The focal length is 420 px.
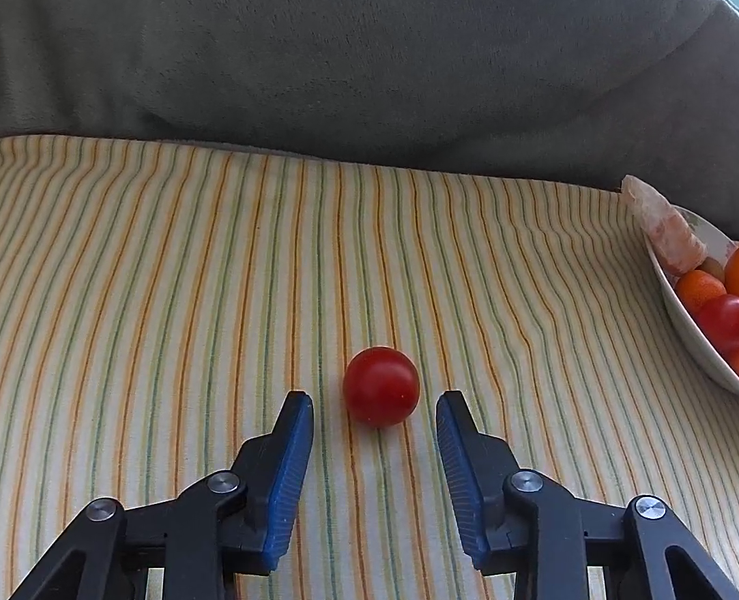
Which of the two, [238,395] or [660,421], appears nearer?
[238,395]

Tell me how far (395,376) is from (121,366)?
0.091 metres

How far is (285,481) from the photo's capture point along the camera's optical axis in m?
0.085

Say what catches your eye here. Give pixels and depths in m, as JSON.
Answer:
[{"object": "red tomato", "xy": [381, 386], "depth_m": 0.121}, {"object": "striped cloth", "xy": [110, 285], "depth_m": 0.140}]

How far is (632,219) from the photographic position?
9.67 inches

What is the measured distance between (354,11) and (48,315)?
0.579ft

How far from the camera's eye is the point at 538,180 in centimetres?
23.5

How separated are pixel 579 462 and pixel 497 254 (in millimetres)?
107

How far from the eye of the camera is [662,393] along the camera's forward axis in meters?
0.167

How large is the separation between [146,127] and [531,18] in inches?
8.00

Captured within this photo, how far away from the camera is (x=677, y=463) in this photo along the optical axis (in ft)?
0.467

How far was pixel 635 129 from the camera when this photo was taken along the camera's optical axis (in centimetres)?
22.1

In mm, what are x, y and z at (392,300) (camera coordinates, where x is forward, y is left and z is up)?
(167, -9, 0)

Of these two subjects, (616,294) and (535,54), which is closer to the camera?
(535,54)

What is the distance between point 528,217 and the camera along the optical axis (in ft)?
0.731

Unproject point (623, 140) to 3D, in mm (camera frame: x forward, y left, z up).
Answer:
(228, -169, 106)

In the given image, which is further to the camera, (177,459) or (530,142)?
(530,142)

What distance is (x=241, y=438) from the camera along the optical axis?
0.394 ft
